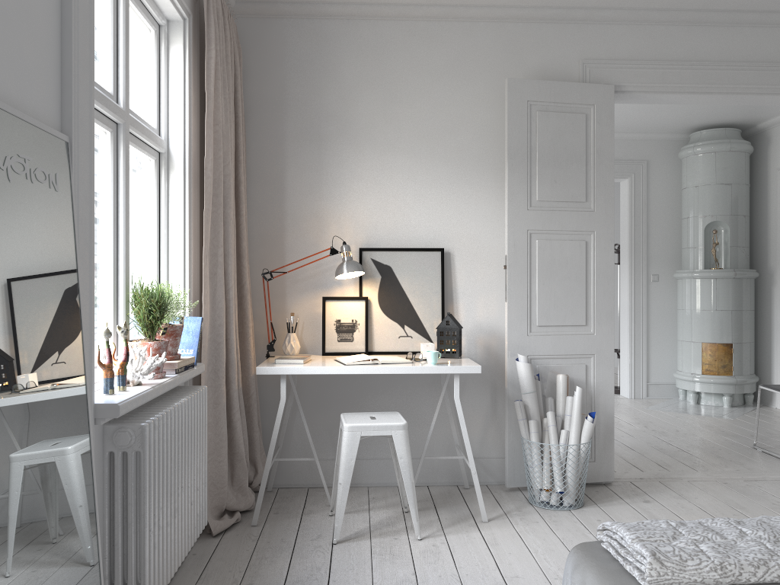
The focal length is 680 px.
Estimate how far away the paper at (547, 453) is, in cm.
365.3
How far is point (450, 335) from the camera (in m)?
3.642
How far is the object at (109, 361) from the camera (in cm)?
211.2
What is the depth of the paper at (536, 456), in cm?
363.4
